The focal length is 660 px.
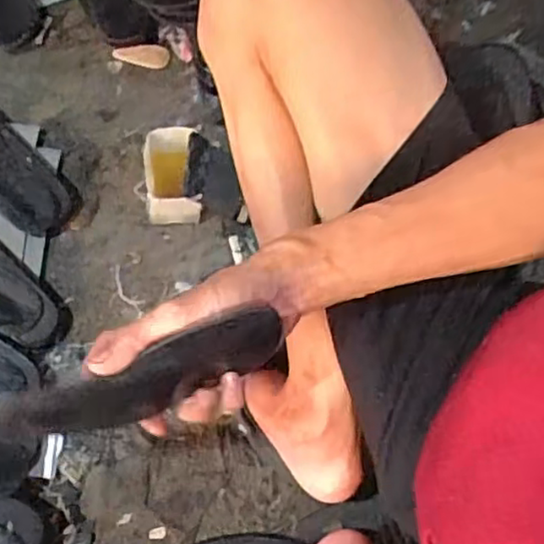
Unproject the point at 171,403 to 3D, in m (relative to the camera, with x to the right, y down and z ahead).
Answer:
(-0.076, 0.099, 0.488)

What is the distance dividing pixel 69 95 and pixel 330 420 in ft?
1.847

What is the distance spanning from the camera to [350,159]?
543mm

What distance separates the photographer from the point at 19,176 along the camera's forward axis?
2.575ft

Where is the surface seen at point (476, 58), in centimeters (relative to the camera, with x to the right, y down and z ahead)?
(23.3, -24.9, 93.2)

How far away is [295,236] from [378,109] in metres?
0.123

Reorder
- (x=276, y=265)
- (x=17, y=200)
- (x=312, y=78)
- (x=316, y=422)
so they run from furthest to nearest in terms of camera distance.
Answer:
1. (x=17, y=200)
2. (x=316, y=422)
3. (x=312, y=78)
4. (x=276, y=265)

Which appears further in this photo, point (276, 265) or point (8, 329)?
point (8, 329)

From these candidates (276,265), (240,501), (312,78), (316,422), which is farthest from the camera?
(240,501)

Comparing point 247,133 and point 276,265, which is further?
point 247,133

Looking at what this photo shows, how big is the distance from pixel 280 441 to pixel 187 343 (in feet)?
0.776

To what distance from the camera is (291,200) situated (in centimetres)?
55.4

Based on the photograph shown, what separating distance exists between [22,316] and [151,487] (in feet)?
0.796

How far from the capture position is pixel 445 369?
55.3cm

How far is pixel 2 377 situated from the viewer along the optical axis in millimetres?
676

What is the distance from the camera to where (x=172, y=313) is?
43.5cm

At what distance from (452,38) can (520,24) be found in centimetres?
7.6

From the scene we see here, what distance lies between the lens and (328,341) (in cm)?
58.1

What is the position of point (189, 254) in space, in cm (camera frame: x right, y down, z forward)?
(-10.3, -1.9, 81.0)

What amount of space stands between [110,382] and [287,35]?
27.0 cm

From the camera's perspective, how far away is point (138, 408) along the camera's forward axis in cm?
47.7

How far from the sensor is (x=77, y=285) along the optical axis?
0.764 metres
